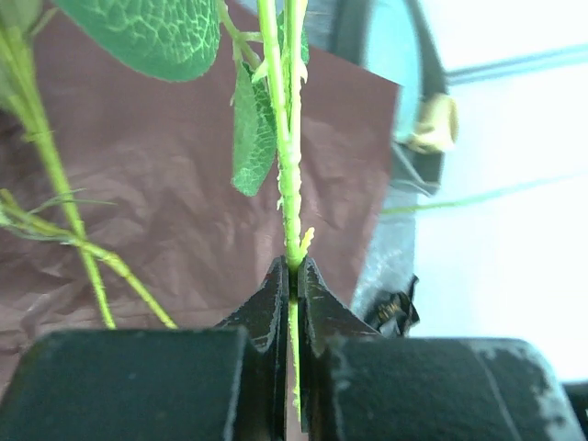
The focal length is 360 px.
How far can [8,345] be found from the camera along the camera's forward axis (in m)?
0.194

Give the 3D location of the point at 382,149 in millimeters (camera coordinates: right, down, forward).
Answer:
(97, -85, 420)

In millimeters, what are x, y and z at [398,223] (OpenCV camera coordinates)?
(186, 3, 678)

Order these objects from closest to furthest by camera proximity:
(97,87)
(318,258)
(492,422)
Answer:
(492,422) → (97,87) → (318,258)

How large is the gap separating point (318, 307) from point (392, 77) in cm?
54.2

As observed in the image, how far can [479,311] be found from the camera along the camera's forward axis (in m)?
0.710

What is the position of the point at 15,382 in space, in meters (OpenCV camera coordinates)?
(-0.025, 0.014, 0.031)

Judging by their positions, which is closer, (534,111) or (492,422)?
(492,422)

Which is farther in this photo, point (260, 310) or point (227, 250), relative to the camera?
point (227, 250)

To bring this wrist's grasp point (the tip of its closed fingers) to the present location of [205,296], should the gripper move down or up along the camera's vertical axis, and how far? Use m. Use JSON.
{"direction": "down", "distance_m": 0.045}

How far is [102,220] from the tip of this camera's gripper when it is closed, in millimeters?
157

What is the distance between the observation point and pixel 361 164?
16.08 inches

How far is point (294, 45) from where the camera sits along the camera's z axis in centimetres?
9.6

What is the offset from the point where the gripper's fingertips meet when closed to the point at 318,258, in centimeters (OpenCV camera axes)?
(2.3, 2.2, 24.8)

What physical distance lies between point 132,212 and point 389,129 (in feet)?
0.985

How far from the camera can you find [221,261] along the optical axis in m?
0.321

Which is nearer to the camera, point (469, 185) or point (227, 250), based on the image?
point (227, 250)

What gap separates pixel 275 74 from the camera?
0.095 metres

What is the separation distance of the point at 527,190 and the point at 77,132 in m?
0.745

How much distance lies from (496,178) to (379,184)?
1.417 ft

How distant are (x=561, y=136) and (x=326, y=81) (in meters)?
0.541

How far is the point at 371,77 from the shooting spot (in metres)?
0.415

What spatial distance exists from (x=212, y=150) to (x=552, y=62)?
715mm

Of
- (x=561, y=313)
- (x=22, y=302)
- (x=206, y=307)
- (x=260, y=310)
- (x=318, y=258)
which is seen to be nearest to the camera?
(x=260, y=310)

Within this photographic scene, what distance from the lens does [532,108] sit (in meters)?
0.702

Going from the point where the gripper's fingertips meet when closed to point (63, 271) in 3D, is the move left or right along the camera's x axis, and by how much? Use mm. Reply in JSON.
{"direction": "left", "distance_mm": 142}

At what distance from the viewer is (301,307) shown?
0.097m
